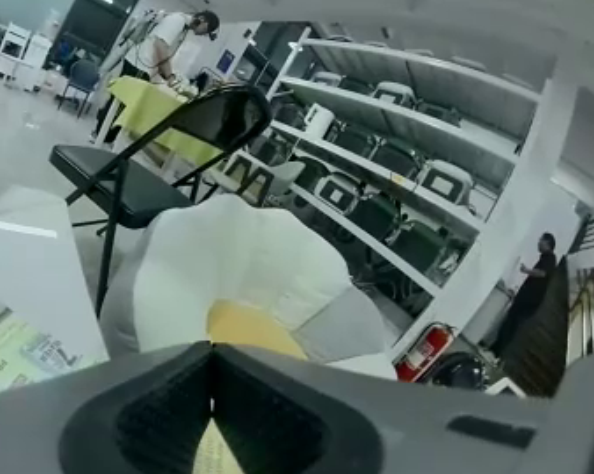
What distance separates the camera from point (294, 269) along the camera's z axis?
0.97 meters

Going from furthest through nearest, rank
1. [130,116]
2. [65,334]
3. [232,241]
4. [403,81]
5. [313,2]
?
[313,2]
[403,81]
[130,116]
[232,241]
[65,334]

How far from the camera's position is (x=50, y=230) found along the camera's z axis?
24.5 centimetres

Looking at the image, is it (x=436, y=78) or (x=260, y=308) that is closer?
(x=260, y=308)

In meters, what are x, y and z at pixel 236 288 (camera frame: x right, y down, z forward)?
(-0.187, 0.169, 0.834)

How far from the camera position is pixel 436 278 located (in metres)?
1.77

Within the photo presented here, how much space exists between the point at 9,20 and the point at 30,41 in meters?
0.59

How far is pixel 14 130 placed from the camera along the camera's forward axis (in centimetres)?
131.1

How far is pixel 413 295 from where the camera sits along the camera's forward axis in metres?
2.22

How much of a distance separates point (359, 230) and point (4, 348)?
1805 millimetres

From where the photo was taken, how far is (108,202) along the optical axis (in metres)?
0.50

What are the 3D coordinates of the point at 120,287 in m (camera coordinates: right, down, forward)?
(-0.353, 0.112, 0.459)

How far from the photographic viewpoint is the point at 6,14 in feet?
4.90

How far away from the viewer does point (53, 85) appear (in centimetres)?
254.7

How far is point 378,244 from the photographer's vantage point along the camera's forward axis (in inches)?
67.68

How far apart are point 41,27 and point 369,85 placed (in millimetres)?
4650

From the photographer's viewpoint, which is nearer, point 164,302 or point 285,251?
point 164,302

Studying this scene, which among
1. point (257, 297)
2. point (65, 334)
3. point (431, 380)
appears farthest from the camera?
point (431, 380)

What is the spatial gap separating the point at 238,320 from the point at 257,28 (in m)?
6.63

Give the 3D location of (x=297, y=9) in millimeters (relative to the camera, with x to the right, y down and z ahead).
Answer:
(227, -3024, 2968)

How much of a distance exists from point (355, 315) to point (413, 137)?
166.8 cm

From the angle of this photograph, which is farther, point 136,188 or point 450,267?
point 450,267

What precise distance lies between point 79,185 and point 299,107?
2173 mm
